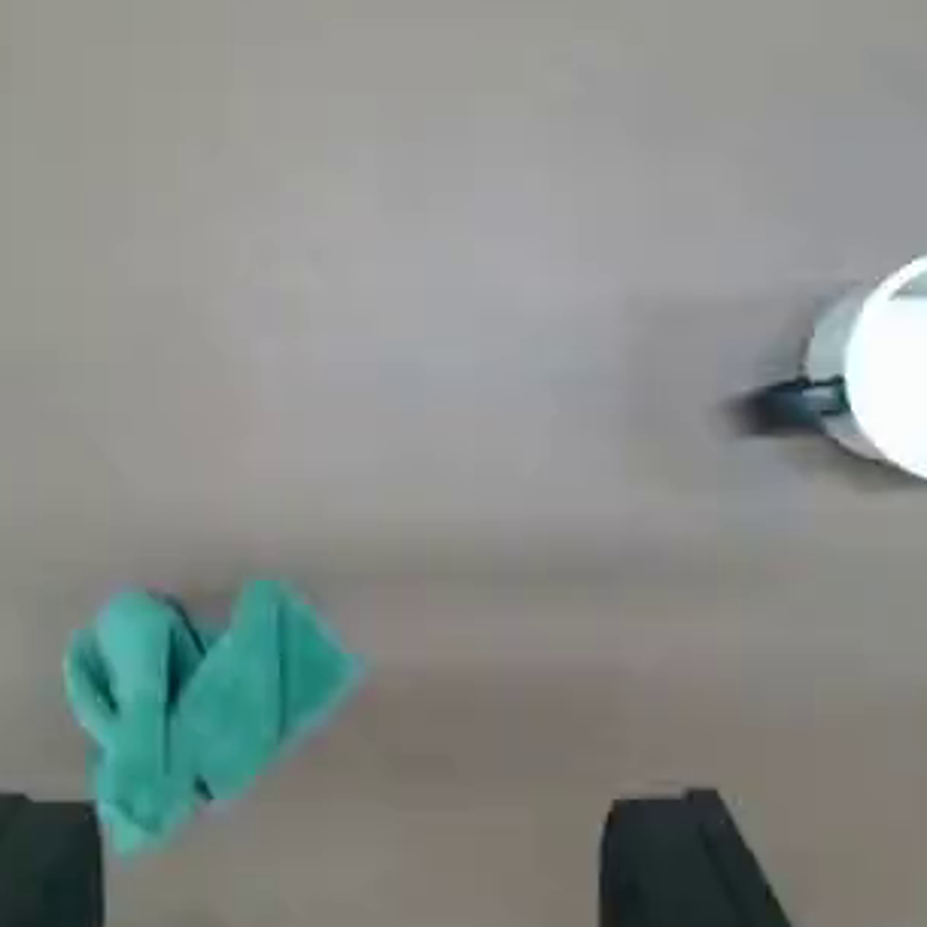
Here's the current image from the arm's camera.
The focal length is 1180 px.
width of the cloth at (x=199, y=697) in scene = 13 centimetres
